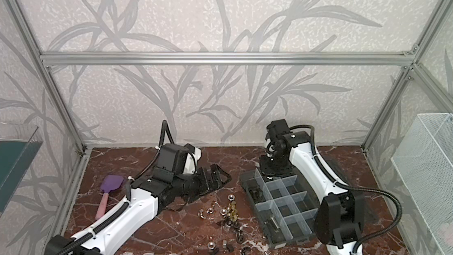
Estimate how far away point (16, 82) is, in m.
0.89
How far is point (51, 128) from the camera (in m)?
1.08
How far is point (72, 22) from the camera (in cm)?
89.5
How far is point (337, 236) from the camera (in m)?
0.68
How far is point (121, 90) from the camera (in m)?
1.08
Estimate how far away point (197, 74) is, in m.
1.04
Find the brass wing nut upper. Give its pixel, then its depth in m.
(234, 214), 1.024 m
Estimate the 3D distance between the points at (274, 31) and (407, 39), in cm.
42.0
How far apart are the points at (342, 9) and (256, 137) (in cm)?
53.7
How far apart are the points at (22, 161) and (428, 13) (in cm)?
118.0
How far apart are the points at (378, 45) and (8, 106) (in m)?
1.14
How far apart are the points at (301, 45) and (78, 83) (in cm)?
76.7
